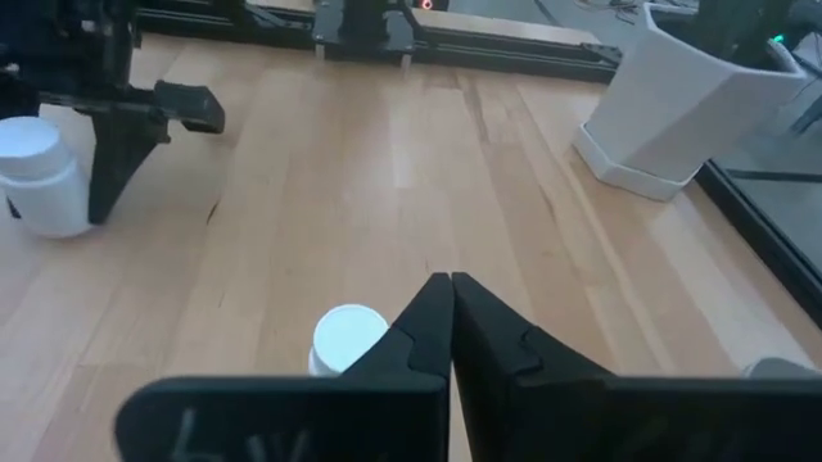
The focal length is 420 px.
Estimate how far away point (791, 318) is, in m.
0.336
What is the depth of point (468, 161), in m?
0.414
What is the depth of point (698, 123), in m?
0.353
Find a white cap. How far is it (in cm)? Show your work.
Position in the image: (35, 155)
Edges: (35, 117), (35, 177)
Apparent size = 177 - 117 = 60 px
True size ≈ 3.6 cm
Depth = focal length × true size / apparent size = 420 × 3.6 / 60 = 25.2 cm
